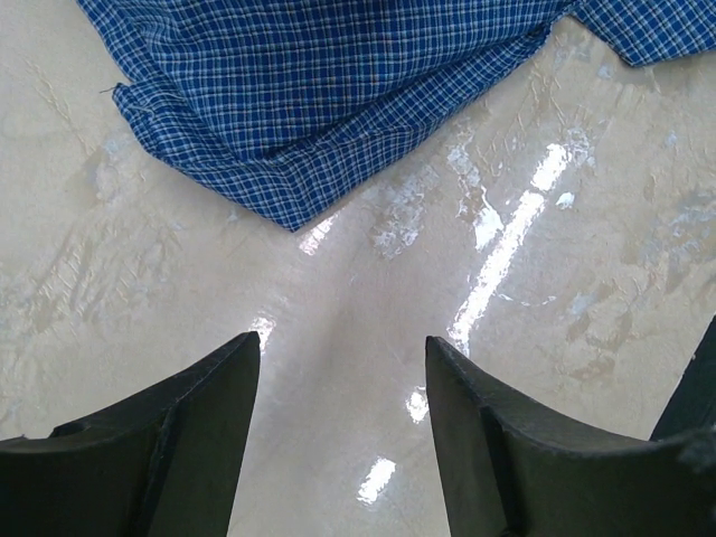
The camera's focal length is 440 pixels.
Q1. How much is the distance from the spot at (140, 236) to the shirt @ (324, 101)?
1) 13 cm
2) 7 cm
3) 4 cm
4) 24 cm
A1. 1) 13 cm

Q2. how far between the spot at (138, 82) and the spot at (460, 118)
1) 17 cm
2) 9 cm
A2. 1) 17 cm

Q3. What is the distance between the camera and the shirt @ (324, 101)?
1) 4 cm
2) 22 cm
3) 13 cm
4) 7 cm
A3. 2) 22 cm

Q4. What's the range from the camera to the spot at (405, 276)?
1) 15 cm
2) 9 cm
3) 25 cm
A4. 3) 25 cm

